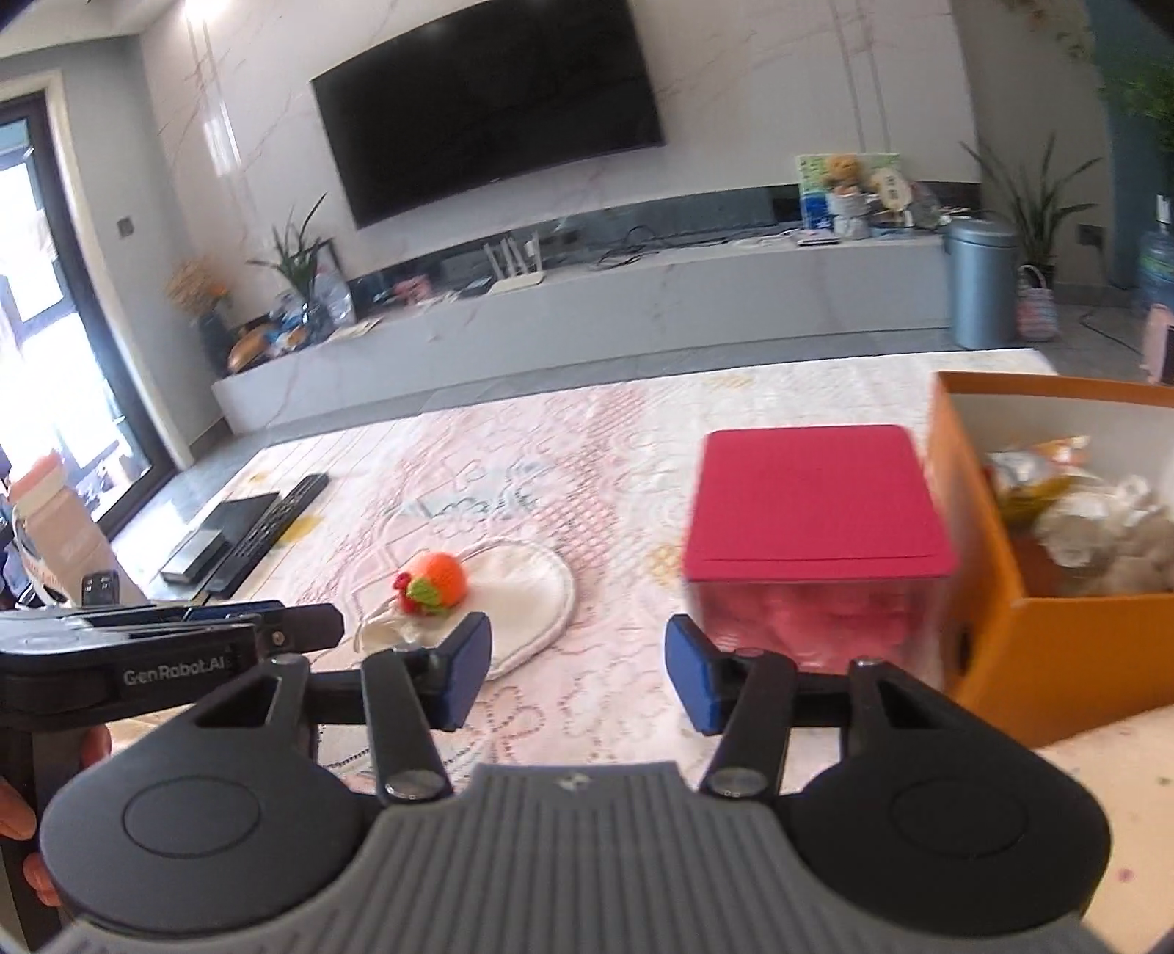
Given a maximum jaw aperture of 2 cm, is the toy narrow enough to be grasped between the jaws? Nope
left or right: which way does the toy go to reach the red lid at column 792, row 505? right
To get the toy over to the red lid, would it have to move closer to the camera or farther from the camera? closer
